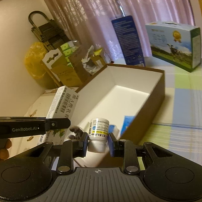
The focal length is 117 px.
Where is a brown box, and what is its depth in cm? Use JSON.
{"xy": [158, 93], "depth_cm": 30.3}
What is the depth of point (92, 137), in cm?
13.4
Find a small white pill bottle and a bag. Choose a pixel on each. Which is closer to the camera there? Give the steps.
Small white pill bottle: pixel (98, 132), depth ≈ 13.5 cm
Bag: pixel (36, 62), depth ≈ 120.8 cm
Depths: 13.5 < 120.8
Closer to the camera: small white pill bottle
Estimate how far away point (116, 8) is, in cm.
99.2
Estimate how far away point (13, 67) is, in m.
1.147
